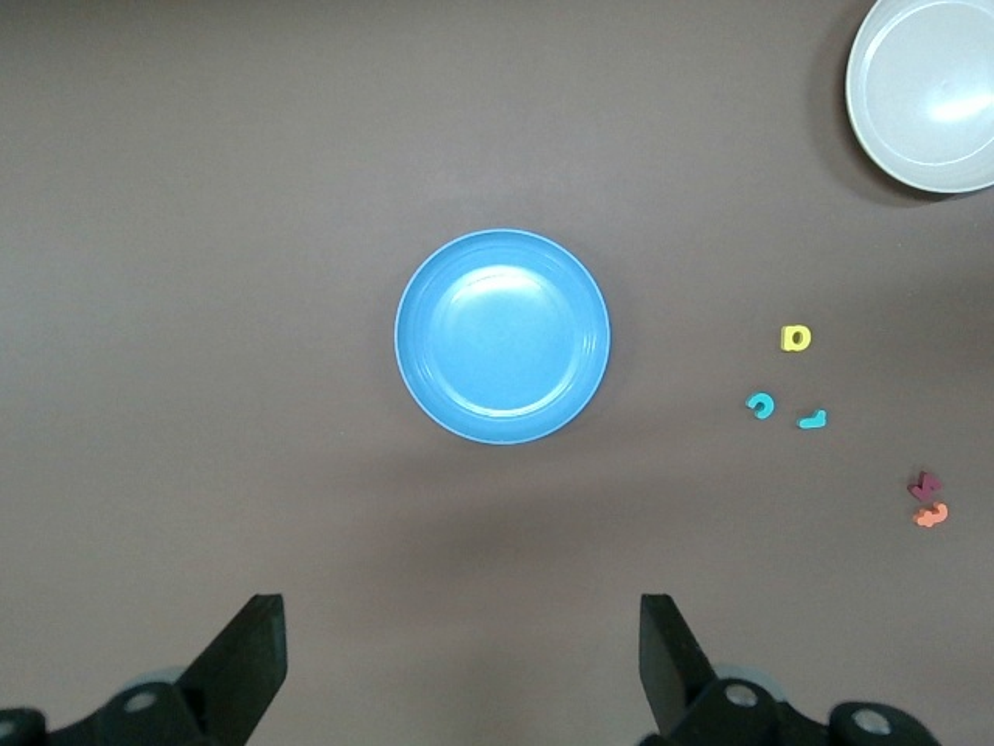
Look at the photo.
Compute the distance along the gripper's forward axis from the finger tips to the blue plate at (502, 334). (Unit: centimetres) Roughly 41.3 centimetres ahead of the tips.
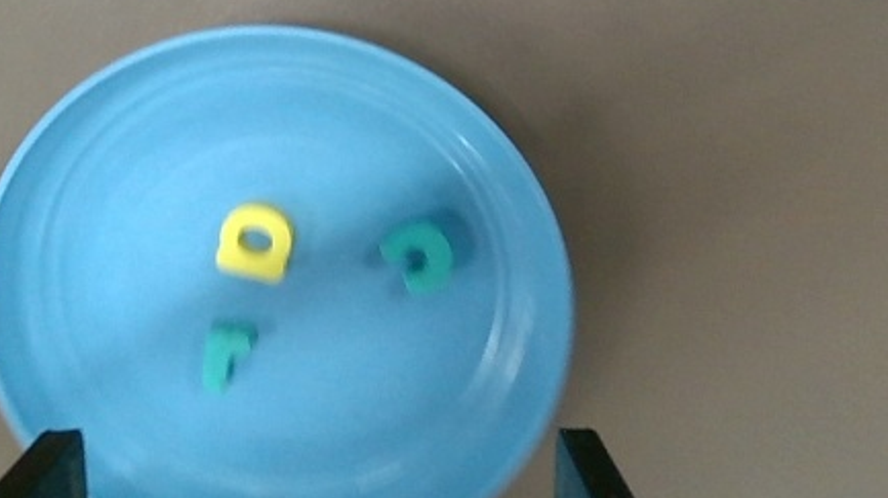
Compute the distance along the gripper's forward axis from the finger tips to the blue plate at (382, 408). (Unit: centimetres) Roughly 12.1 centimetres ahead of the tips.
